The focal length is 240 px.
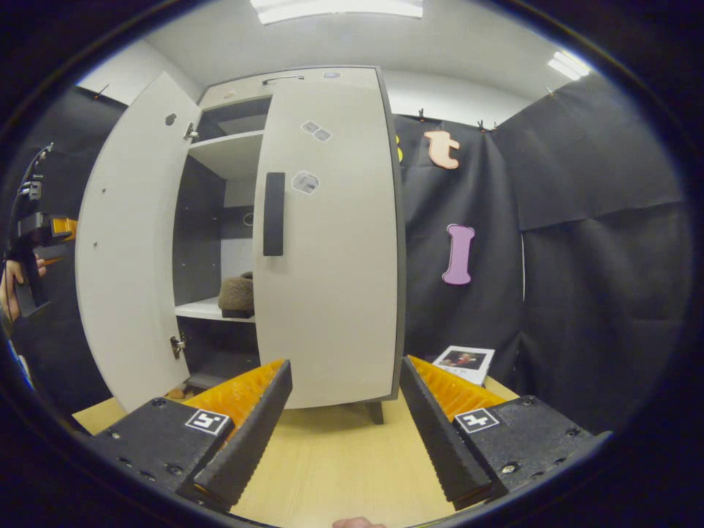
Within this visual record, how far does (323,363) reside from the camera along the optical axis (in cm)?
36.5

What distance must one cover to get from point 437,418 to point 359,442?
1.465 ft

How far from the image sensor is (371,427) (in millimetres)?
410

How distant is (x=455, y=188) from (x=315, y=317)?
0.916 meters

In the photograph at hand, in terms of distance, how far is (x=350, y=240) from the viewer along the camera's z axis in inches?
15.42

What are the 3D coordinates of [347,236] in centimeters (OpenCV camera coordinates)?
(-0.7, -5.2, 39.1)

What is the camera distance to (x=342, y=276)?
385 mm

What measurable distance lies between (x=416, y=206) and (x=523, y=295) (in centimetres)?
70.1

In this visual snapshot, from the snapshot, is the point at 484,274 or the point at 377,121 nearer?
the point at 377,121

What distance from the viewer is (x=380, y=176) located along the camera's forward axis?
1.342 feet

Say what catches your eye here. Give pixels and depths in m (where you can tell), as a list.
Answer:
- shoe cabinet (222, 220): 0.682 m
- shelf (211, 310): 0.442 m
- booklet (466, 363): 0.556 m
- wooden bench (339, 455)

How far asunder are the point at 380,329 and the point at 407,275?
1.917 feet

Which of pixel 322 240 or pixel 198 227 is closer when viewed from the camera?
pixel 322 240

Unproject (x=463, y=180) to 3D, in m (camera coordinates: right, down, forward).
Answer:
(0.516, -0.441, 0.933)

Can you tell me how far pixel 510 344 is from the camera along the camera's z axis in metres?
0.889

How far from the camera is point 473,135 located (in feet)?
3.029

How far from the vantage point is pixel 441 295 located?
935mm
